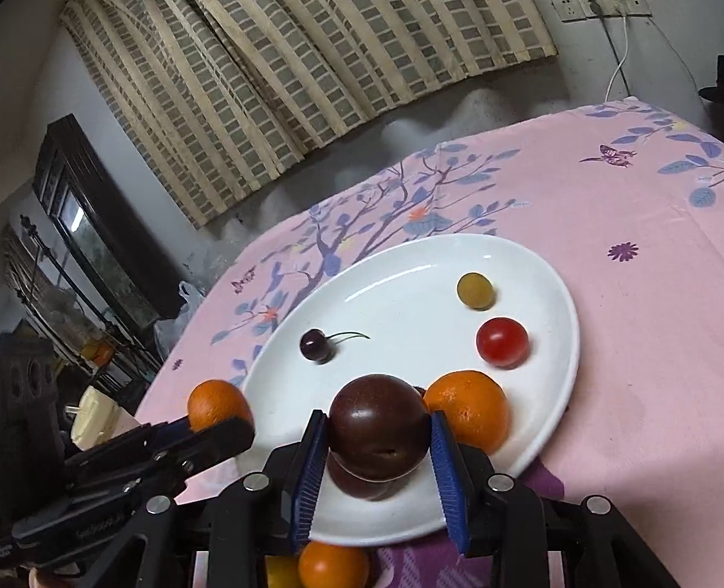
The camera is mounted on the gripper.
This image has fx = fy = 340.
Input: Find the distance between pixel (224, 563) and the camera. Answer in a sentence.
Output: Along the camera's viewing axis, pixel (224, 563) is 0.045 metres out.
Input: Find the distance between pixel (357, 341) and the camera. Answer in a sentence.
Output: Along the camera's viewing axis, pixel (357, 341) is 0.284 metres out.
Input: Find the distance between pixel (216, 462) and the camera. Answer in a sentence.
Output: Along the camera's viewing axis, pixel (216, 462) is 0.134 metres out.
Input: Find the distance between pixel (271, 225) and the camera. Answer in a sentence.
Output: Along the camera's viewing axis, pixel (271, 225) is 1.296 metres out.
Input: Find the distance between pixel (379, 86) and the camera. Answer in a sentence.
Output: Along the camera's viewing axis, pixel (379, 86) is 0.850 metres out.
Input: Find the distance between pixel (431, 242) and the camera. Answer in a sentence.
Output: Along the camera's viewing axis, pixel (431, 242) is 0.297 metres out.
